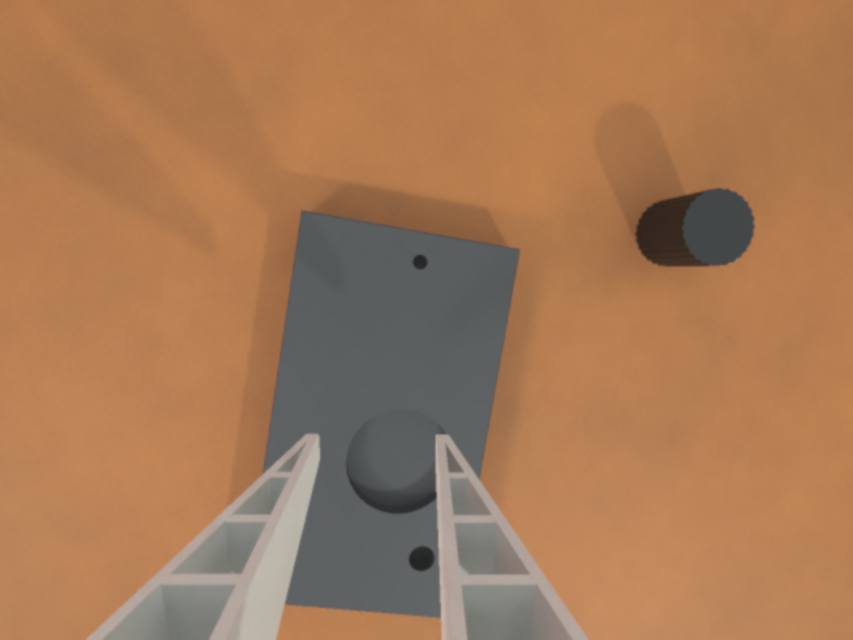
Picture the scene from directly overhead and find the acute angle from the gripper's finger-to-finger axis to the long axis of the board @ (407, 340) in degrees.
81
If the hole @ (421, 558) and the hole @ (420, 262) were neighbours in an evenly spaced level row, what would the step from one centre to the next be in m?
0.10
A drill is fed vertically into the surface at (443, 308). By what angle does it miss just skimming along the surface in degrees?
90
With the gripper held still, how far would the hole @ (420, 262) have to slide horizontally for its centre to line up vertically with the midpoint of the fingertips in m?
0.05
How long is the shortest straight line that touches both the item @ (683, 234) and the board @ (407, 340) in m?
0.05
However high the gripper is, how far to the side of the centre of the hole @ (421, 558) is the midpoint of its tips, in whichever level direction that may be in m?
0.05
